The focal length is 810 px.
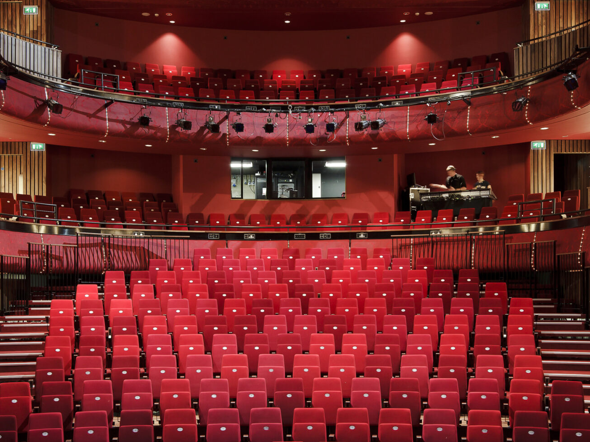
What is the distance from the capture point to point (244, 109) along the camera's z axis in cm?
1561

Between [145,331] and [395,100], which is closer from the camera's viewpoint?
[145,331]

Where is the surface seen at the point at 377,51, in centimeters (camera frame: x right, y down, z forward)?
(182, -371, 1760)

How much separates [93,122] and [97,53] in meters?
2.89

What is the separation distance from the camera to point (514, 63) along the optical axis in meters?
15.3

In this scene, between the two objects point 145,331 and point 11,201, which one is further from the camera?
point 11,201

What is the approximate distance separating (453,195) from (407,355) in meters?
6.95

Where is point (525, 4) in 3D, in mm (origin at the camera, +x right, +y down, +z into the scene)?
(4462, -4182, 15464)

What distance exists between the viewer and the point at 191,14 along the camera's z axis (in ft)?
55.1

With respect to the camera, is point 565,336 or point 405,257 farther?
point 405,257

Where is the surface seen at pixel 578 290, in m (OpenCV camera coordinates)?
(4.28, 1.03, 12.42)

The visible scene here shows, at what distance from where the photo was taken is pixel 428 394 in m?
8.04

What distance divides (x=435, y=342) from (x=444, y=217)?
5400mm

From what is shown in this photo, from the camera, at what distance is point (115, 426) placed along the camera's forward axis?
8098mm

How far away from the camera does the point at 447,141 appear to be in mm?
15761

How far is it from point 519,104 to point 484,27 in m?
4.00

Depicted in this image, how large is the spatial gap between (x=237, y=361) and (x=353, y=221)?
7.27 metres

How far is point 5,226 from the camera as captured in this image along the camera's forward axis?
39.9 feet

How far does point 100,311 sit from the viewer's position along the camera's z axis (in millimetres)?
10702

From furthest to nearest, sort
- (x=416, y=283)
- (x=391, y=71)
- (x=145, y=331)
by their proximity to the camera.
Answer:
1. (x=391, y=71)
2. (x=416, y=283)
3. (x=145, y=331)

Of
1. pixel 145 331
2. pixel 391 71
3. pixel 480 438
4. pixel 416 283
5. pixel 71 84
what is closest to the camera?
pixel 480 438

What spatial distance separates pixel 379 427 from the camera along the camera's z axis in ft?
22.8

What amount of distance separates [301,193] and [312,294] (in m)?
6.02
